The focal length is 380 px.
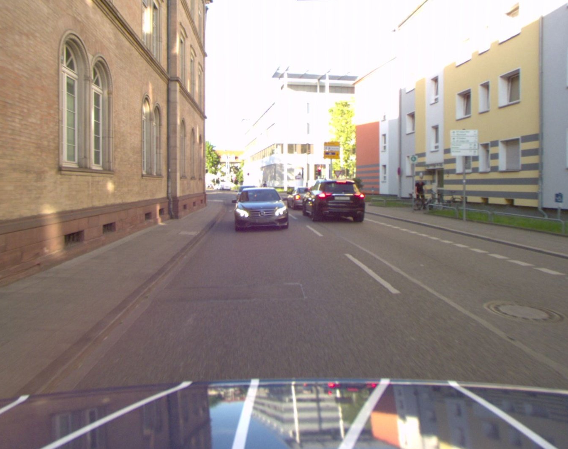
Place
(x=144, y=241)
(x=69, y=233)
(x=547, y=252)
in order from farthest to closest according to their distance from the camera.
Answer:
(x=144, y=241)
(x=547, y=252)
(x=69, y=233)

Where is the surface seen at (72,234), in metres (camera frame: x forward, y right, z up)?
(7.41, -4.23, -0.20)

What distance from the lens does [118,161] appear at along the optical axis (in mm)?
9978

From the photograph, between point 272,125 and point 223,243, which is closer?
point 223,243

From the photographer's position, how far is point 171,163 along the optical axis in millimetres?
15728

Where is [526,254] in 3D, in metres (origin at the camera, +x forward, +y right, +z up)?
(9.56, 5.60, -0.65)

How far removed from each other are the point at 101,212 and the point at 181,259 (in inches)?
95.5

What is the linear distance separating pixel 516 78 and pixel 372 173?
2117cm

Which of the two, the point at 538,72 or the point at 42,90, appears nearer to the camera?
the point at 42,90

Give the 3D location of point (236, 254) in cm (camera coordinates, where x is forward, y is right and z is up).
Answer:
(936, -120, -70)

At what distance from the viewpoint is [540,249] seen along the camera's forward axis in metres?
9.70

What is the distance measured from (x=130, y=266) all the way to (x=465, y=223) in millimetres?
12594

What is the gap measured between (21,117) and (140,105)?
256 inches

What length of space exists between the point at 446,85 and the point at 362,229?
12.2 m

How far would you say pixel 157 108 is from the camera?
1390 centimetres

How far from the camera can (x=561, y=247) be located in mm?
9788

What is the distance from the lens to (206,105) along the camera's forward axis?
2454 centimetres

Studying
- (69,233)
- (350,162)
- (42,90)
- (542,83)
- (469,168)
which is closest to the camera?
(42,90)

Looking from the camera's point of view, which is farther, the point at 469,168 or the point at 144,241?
the point at 469,168

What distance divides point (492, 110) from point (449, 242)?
9564 millimetres

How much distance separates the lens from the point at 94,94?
8768 millimetres

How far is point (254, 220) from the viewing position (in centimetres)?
1251

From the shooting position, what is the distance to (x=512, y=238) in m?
11.5
